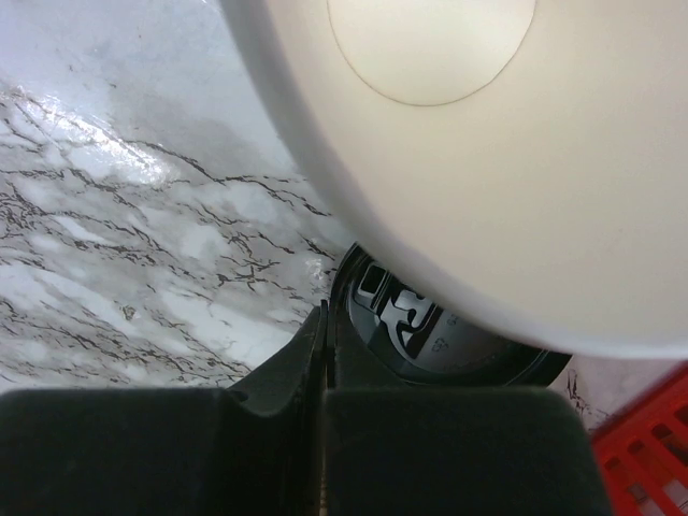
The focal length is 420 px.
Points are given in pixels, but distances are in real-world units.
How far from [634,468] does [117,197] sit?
0.264 metres

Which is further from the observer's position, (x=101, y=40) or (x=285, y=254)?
(x=285, y=254)

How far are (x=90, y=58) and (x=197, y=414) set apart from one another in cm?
14.6

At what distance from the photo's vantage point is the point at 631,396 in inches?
8.96

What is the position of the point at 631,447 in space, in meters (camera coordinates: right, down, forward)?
(0.146, 0.096, 0.214)

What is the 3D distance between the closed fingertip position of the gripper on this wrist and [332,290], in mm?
23

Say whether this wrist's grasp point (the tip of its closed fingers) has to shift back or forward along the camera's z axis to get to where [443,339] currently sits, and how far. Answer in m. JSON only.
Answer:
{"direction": "forward", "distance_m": 0.024}

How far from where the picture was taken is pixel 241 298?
17.9 cm

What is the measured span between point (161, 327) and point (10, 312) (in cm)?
6.0

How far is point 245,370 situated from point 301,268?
0.193 feet

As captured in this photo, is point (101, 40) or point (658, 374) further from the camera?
point (658, 374)

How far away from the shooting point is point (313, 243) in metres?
0.171

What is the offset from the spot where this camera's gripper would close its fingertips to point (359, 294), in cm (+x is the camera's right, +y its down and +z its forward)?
(1.1, -0.6, 1.9)

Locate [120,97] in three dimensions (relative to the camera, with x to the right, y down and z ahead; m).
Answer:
(-0.076, -0.055, 0.141)

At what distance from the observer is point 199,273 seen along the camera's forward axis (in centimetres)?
17.2

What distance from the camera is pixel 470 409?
3.3cm

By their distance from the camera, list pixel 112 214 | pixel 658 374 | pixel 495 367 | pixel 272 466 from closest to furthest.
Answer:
pixel 272 466, pixel 112 214, pixel 495 367, pixel 658 374

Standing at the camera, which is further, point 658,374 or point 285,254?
point 658,374

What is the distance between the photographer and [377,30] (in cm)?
12.6

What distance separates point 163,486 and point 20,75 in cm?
15.9

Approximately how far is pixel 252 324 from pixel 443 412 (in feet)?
0.526

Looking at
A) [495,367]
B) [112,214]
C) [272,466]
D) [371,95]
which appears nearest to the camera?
[272,466]

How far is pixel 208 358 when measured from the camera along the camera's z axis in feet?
0.624

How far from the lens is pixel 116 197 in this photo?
15.5cm

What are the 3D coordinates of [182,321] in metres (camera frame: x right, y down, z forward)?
(-0.071, 0.027, 0.181)

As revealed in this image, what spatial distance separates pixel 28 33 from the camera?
0.428 ft

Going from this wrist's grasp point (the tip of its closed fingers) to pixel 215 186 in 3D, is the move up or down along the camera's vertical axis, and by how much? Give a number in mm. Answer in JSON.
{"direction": "up", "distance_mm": 47}
